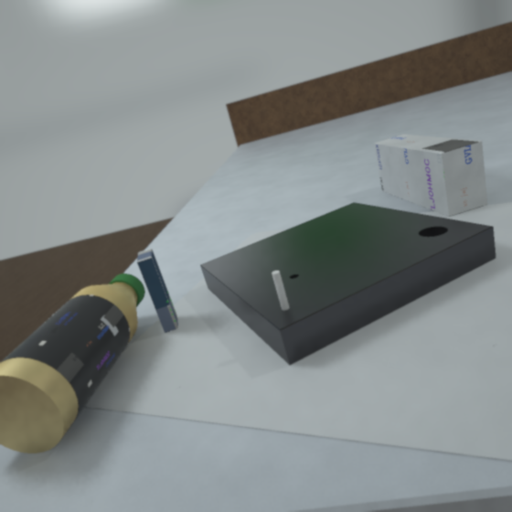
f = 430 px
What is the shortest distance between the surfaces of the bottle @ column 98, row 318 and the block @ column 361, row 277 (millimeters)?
51mm.
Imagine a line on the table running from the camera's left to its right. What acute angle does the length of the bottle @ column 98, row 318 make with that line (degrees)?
83 degrees.
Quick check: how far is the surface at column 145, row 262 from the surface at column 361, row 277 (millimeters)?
152mm.
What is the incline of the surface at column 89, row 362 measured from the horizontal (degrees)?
82 degrees.
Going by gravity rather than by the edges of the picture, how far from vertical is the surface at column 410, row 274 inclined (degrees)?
0 degrees.
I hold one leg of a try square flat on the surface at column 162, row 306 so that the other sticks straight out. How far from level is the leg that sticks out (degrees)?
0 degrees.
